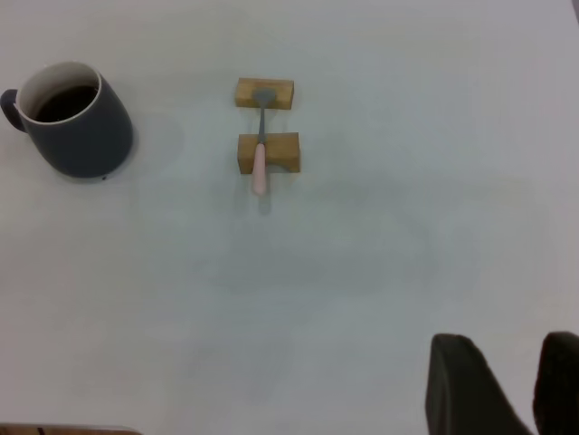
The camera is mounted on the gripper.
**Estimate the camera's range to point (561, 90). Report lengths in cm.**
Its depth is about 58.6 cm.

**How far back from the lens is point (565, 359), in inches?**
Its depth is about 4.5 in.

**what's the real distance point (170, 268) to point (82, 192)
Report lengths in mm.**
About 127 mm, straight-line.

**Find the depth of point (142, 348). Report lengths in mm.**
475 mm from the camera.

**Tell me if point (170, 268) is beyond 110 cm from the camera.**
no

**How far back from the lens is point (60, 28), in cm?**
65.8 cm, roughly.

